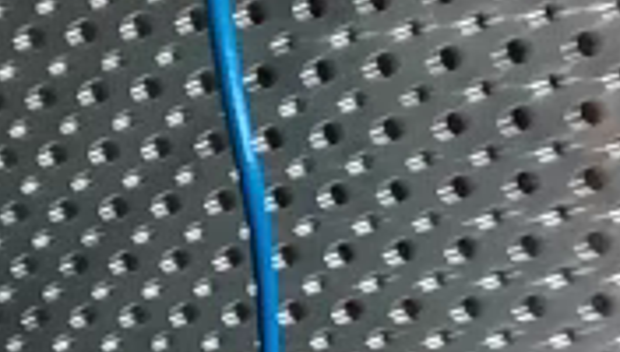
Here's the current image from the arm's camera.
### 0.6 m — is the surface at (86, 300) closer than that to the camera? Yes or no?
Yes.

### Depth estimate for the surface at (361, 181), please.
345 mm.

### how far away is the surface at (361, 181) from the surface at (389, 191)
10 mm.

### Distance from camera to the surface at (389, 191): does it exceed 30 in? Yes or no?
No.

